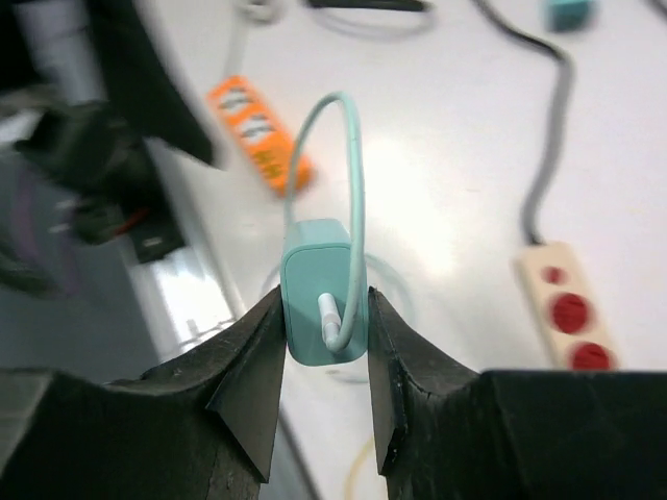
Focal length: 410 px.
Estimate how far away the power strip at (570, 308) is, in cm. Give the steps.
Physical size ≈ 5.0 cm
Edges: (538, 322), (592, 299)
Size in the image = √((592 - 538)² + (322 - 299)²) = 59 px
Depth = focal length · physical size / size in the image = 410 · 5.0 / 59 = 34.7 cm
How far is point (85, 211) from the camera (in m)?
0.51
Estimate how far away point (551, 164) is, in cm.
42.1
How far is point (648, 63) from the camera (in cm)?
42.5
